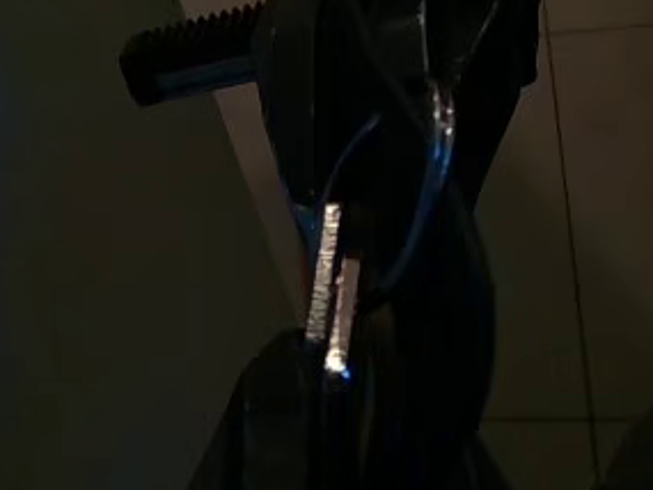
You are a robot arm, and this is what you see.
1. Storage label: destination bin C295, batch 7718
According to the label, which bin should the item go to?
C295
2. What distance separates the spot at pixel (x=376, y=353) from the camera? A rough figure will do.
8cm
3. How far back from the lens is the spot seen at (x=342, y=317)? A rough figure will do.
9cm
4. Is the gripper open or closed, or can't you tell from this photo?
Can't tell, too dark
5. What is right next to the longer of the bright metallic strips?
Another, shorter bright strip is right next to it.
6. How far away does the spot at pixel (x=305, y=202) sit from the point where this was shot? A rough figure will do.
10cm
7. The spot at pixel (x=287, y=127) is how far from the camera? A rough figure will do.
11cm
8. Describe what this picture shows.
A very dark scene shows black equipment with a ridged part, thin bluish cables and two shiny strips, with a tiled surface behind it.
